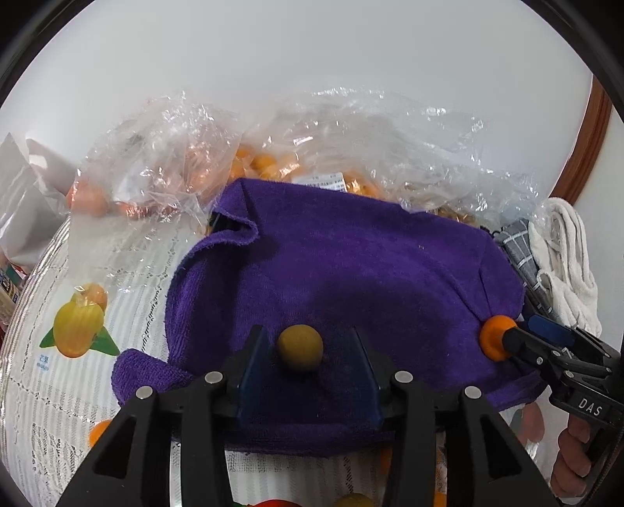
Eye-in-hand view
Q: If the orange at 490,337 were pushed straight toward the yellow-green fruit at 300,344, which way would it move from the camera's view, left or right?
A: left
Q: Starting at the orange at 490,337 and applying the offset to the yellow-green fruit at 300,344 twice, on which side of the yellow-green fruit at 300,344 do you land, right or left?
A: left
